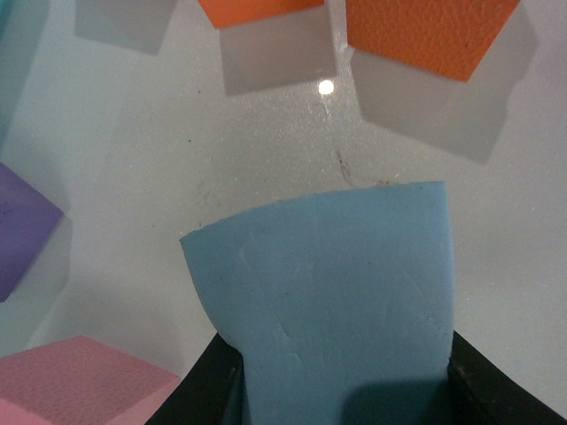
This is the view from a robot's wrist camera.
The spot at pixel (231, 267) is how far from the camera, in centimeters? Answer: Somewhere near 7.6cm.
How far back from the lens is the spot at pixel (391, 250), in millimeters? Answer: Approximately 72mm.
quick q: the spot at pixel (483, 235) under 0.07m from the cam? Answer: no
